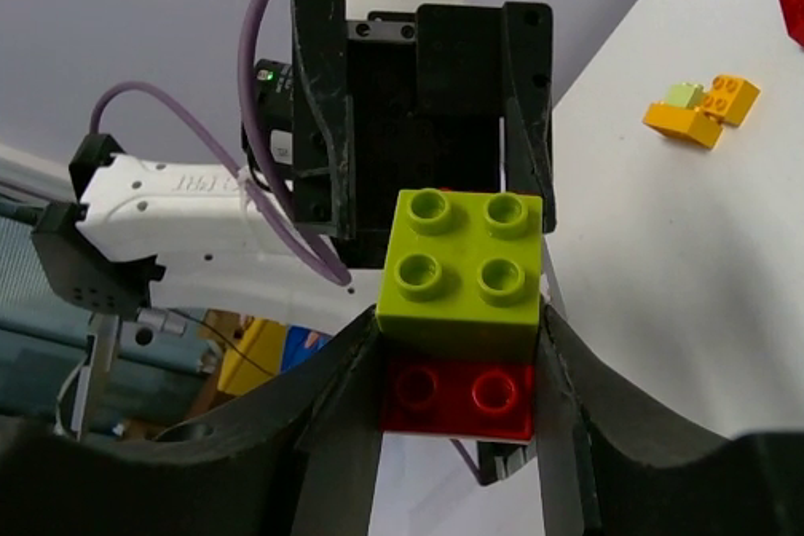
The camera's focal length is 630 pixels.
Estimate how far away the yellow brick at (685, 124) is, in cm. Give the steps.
Physical size ≈ 6.4 cm
Opposite edges: (646, 113), (718, 134)
Size in pixels = √((718 - 646)² + (134 - 113)²) = 75 px
Distance from the camera = focal length · physical size / size in pixels = 630 · 6.4 / 75 = 53.8 cm
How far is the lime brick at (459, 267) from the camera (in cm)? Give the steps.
Physical size ≈ 3.5 cm
Opposite edges: (455, 357), (464, 193)
Size in pixels = √((464 - 455)² + (357 - 193)²) = 164 px
Distance from the camera = focal length · physical size / size in pixels = 630 · 3.5 / 164 = 13.4 cm
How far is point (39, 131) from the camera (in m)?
0.758
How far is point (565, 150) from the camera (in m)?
0.708
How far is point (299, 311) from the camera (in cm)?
52.9
